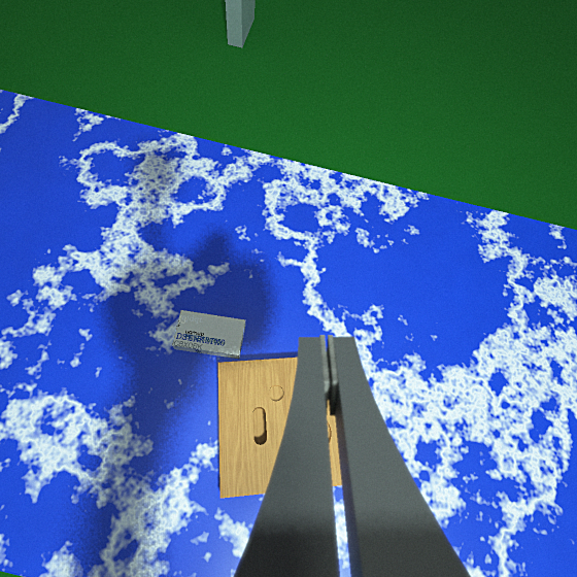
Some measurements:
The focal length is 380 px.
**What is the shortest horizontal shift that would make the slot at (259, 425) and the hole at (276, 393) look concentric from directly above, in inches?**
Approximately 1.5 inches

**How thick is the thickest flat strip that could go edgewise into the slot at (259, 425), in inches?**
Approximately 0.5 inches

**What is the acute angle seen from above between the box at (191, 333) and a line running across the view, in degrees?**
Approximately 7°

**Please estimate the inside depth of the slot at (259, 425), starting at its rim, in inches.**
Approximately 0.7 inches

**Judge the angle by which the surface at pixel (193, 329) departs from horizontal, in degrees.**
Approximately 0°

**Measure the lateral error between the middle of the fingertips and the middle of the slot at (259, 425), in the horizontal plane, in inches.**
Approximately 0.7 inches

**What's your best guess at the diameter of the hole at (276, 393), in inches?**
Approximately 0.7 inches

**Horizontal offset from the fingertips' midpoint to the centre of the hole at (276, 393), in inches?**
Approximately 1.0 inches

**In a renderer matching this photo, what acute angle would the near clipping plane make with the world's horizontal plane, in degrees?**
Approximately 23°

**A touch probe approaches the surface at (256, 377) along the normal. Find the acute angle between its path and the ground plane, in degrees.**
Approximately 90°

